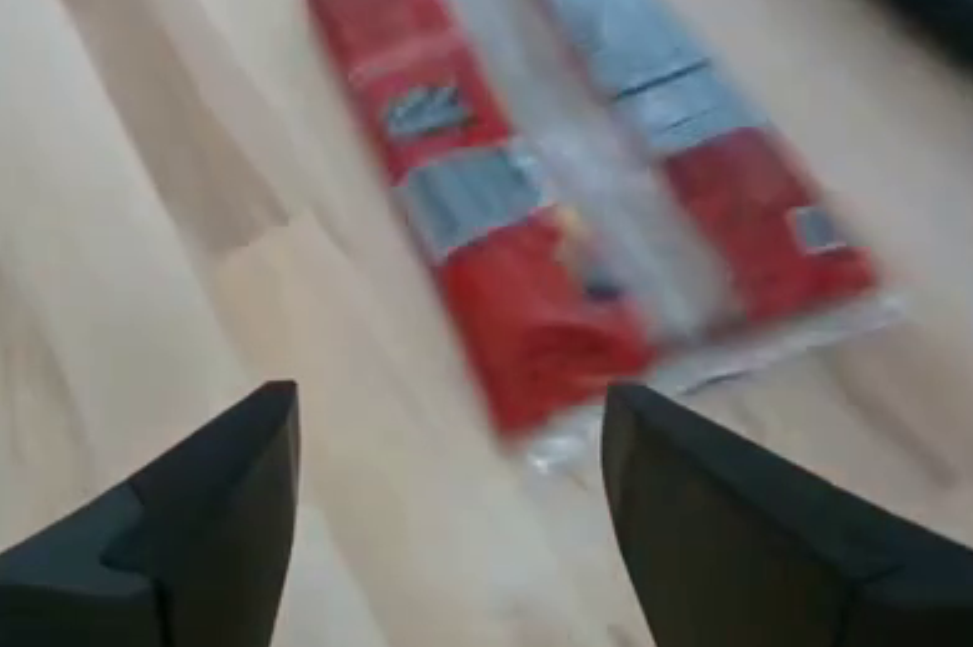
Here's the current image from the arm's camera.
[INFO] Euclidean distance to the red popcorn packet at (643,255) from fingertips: 0.108 m
